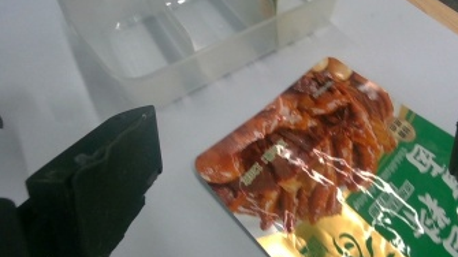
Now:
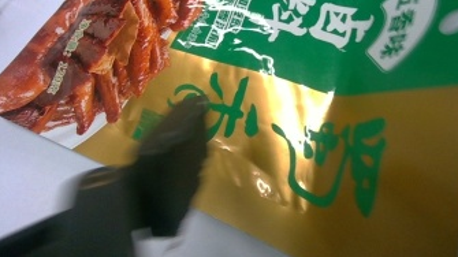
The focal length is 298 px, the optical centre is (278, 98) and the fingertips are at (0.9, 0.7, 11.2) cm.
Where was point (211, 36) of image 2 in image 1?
[373, 207]
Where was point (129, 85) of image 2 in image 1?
[306, 211]
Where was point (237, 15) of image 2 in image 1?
[395, 203]
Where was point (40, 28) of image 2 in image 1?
[242, 123]
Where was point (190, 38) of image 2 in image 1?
[359, 202]
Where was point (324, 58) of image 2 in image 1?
out of view
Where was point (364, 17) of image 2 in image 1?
out of view
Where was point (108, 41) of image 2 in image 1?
[299, 170]
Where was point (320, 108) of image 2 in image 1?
out of view
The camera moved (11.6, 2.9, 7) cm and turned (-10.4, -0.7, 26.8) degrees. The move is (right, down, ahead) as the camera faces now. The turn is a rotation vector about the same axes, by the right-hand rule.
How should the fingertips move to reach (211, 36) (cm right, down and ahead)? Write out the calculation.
Match in image 1: (373, 207)
Lens distortion: small
Corrected for the turn = (373, 207) rotated by (10.4, 0.7, -26.8) degrees = (399, 98)
Disparity in x = 399 - 211 = 188 px
Pixels from centre = 399 - 278 = 121 px
Depth = (focal length * move right - pixels from centre * move ahead) / disparity = (298 * 11.6 - 121 * 7) / 188 = (3456.8 - 847) / 188 = 2609.8 / 188 = 13.9 cm
Right of the camera = (x - centre x) * depth / focal length = (211 - 278) * 13.9 / 298 = -3.1 cm
Down from the camera = (y - centre y) * depth / focal length = (36 - 98) * 13.9 / 298 = -2.9 cm
From the fingertips = (right, down, depth) - fingertips = (-3.1, -2.9, 13.9) - (0.9, 0.7, 11.2) = (-4.0, -3.6, 2.7) cm
If I closed now, would that point be between the fingertips? no
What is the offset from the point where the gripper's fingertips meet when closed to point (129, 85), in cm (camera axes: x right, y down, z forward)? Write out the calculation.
Match in image 1: (306, 211)
Lens distortion: small
Corrected for the turn = (306, 211) rotated by (10.4, 0.7, -26.8) degrees = (342, 130)
Disparity in x = 342 - 129 = 213 px
Pixels from centre = 342 - 278 = 64 px
Depth = (focal length * move right - pixels from centre * move ahead) / disparity = (298 * 11.6 - 64 * 7) / 213 = (3456.8 - 448) / 213 = 3008.8 / 213 = 14.1 cm
Right of the camera = (x - centre x) * depth / focal length = (129 - 278) * 14.1 / 298 = -7.1 cm
Down from the camera = (y - centre y) * depth / focal length = (85 - 98) * 14.1 / 298 = -0.6 cm
From the fingertips = (right, down, depth) - fingertips = (-7.1, -0.6, 14.1) - (0.9, 0.7, 11.2) = (-8.0, -1.3, 2.9) cm
If I closed now, would that point be between the fingertips? no
